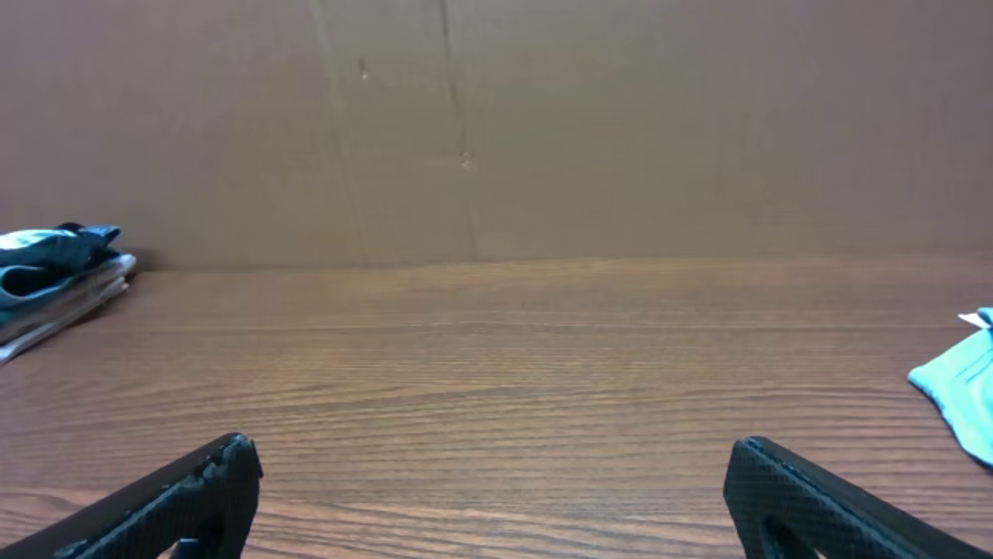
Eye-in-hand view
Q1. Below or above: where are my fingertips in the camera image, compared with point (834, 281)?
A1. below

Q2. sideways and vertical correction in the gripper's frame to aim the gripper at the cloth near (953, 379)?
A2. right by 32.6 cm; down by 14.2 cm

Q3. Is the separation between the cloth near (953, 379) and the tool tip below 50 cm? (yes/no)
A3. yes

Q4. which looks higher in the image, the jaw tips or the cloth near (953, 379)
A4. the cloth near (953, 379)

